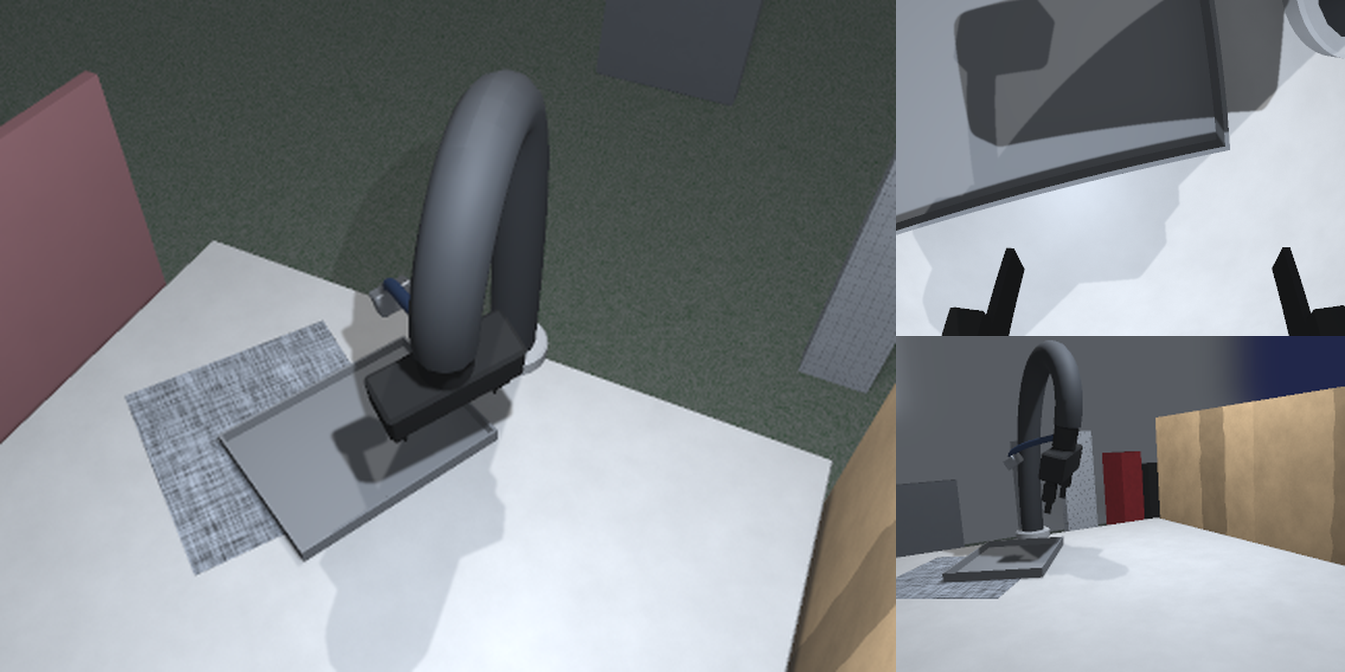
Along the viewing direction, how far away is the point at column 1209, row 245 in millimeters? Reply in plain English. Approximately 247 millimetres.
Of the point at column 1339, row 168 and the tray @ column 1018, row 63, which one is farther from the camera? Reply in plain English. It would be the point at column 1339, row 168.
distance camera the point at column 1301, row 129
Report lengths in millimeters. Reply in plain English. It's roughly 217 millimetres from the lens.
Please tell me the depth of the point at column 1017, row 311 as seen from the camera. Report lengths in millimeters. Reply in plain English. I'd say 252 millimetres.
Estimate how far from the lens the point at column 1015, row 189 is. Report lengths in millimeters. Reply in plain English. Estimated at 205 millimetres.
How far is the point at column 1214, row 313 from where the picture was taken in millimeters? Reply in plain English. About 279 millimetres.
